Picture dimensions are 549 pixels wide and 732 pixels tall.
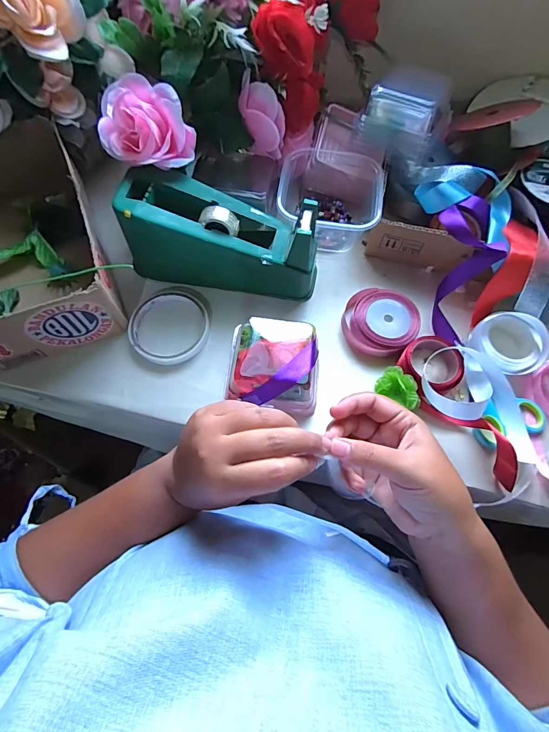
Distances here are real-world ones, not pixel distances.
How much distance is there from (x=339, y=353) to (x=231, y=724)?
32.7cm

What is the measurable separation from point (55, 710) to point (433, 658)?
0.213 meters

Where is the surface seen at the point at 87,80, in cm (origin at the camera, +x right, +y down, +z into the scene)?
(-22.0, -33.5, 43.7)

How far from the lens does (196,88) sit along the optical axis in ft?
1.319

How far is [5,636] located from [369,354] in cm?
37.1

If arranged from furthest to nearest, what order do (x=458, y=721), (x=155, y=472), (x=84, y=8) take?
(x=84, y=8)
(x=155, y=472)
(x=458, y=721)

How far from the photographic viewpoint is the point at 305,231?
356mm

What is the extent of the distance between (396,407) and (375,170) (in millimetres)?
294

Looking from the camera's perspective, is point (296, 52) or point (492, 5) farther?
point (492, 5)

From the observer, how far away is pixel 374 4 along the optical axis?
0.419m

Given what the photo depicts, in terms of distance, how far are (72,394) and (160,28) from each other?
0.395m

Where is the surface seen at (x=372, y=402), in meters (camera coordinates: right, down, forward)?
(0.079, 0.029, 0.300)

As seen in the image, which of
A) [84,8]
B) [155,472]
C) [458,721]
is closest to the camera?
[458,721]

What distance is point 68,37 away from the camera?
0.377 m

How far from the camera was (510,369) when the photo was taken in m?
0.394

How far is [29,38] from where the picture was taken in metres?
0.359

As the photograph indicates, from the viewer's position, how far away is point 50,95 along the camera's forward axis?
0.426 m

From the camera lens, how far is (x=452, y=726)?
19.6 centimetres

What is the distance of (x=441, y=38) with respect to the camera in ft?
1.518

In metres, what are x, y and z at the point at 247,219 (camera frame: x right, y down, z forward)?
(-0.028, -0.154, 0.393)

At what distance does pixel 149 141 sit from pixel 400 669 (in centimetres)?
45.9

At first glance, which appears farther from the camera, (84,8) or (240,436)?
(84,8)
